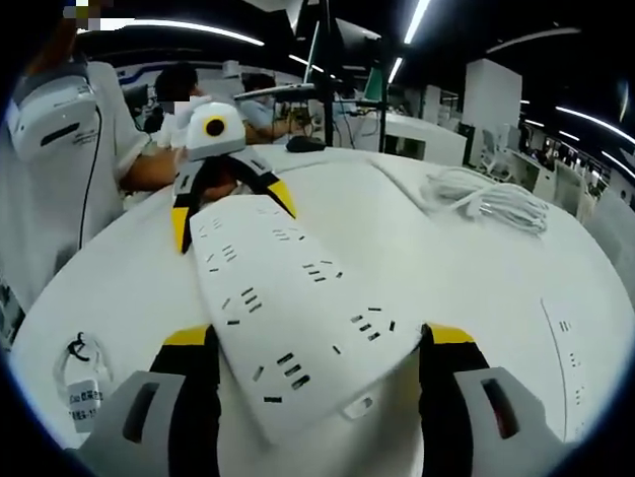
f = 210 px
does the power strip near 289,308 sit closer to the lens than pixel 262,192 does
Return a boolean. True
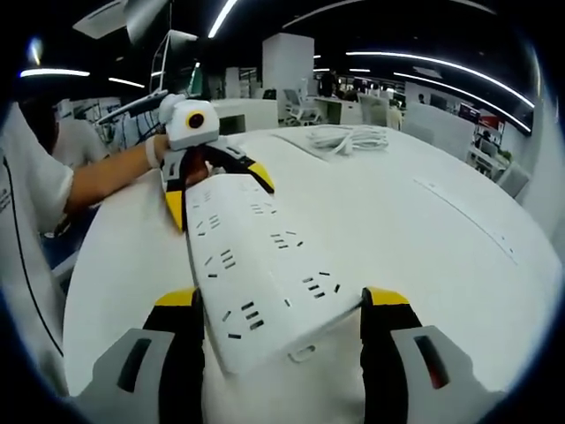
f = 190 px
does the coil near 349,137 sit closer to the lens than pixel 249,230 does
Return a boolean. False
